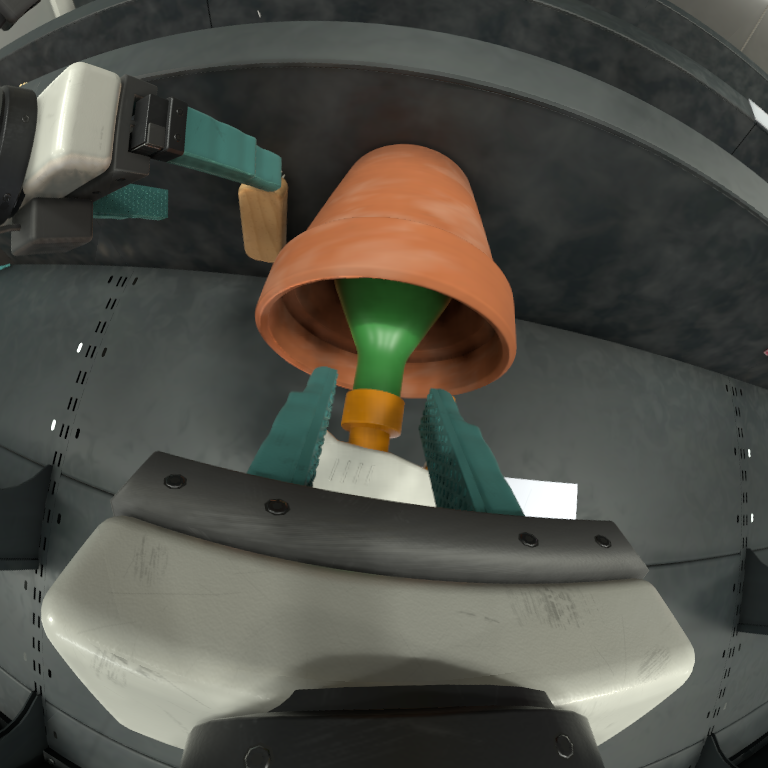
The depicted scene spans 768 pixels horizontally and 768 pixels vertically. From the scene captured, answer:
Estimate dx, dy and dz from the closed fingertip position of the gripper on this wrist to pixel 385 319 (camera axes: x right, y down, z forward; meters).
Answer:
(0.003, -0.044, 0.025)

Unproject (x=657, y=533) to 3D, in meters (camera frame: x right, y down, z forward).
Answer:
(0.318, 0.174, 0.338)

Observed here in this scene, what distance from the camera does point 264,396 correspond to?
0.361 m

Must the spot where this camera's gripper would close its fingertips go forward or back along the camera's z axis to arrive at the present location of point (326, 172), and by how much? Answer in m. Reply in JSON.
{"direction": "forward", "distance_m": 0.075}

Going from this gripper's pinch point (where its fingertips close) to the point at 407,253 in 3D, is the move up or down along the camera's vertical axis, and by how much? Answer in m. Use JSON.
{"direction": "up", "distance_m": 0.064}

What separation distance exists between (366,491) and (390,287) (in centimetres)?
11.5

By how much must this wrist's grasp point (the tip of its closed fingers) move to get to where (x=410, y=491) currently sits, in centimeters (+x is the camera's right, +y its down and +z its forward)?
(1.5, 4.6, -0.1)

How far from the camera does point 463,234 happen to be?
7.29 inches

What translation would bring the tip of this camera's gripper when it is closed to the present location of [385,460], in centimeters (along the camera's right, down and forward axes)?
(0.3, 3.0, 0.4)

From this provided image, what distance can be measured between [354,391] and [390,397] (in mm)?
19

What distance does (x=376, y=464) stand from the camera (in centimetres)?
18.8

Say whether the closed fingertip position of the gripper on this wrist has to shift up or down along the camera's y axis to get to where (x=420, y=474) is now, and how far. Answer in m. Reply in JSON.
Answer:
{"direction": "down", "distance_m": 0.038}

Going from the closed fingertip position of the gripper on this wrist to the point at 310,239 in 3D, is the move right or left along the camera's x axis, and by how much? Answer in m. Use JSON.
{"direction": "left", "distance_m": 0.033}

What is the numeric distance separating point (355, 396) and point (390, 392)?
0.062ft

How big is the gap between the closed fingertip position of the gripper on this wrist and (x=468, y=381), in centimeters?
9.4

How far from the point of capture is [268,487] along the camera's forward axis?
70 mm

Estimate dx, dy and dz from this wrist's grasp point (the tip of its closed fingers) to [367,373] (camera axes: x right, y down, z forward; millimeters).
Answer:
(-7, -14, 20)

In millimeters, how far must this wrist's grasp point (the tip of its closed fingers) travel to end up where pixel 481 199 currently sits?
188

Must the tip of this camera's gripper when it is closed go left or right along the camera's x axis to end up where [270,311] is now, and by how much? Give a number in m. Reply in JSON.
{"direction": "left", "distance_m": 0.062}

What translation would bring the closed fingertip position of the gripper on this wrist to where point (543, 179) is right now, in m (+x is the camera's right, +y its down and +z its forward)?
(0.119, -0.158, 0.048)
